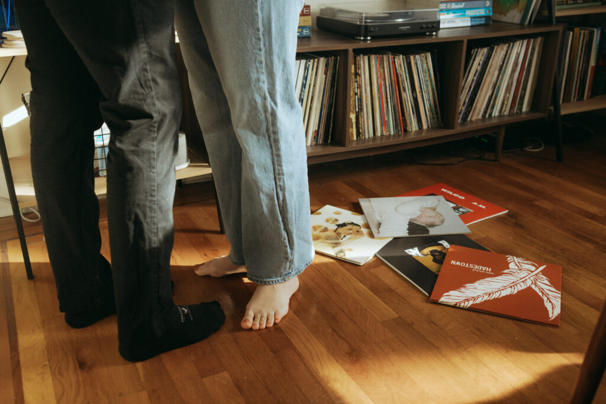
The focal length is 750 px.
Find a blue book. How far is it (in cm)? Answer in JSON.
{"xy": [465, 13], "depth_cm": 268.9}
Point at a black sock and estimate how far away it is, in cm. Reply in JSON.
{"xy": [181, 331], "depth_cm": 171.9}
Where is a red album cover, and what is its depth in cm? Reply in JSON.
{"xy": [500, 285], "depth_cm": 192.1}
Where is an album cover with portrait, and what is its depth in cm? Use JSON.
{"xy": [422, 256], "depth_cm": 206.9}
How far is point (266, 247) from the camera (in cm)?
174.7
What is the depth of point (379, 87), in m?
2.542
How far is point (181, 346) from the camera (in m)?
1.736
